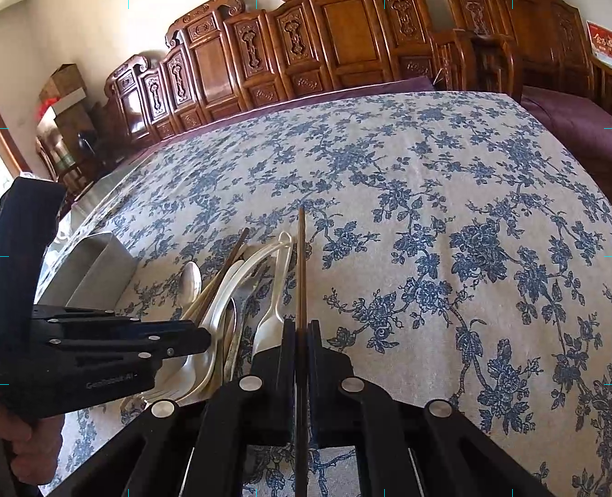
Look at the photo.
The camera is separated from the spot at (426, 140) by 33.1 cm.
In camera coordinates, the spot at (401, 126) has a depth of 38.1 cm.
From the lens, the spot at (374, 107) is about 47.3 cm away.
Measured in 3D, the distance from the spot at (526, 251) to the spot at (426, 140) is 21.5 cm.
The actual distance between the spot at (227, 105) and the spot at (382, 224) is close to 134.8 cm.
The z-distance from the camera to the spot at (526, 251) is 17.3 cm.
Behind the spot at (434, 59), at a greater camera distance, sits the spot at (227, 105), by 41.4 cm.
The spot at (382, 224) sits 24.0 cm from the camera.
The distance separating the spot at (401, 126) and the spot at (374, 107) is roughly 12.4 cm.
